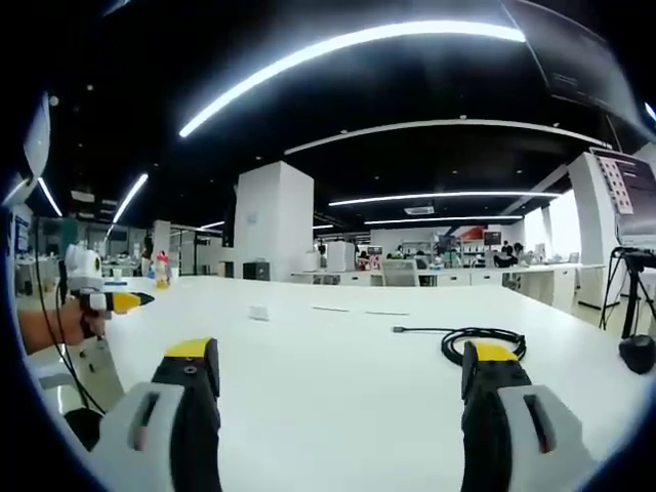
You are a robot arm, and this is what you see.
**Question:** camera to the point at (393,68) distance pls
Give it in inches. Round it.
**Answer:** 62

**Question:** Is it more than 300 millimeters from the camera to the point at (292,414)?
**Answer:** No

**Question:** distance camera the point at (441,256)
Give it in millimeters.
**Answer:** 5534

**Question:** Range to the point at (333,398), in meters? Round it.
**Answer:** 0.19

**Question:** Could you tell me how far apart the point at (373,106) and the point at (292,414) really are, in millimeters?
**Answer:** 2830

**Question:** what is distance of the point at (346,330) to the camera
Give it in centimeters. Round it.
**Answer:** 44

